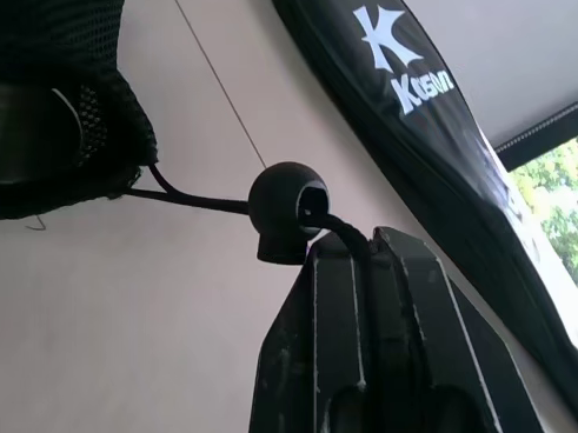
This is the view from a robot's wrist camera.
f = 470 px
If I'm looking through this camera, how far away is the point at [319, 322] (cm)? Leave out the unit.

6.6

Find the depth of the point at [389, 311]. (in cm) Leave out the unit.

6.9

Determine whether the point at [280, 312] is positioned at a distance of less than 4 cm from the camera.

nope

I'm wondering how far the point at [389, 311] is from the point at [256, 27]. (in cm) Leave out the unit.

31.3

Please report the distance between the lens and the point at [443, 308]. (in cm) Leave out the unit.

6.6

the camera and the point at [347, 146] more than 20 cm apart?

yep

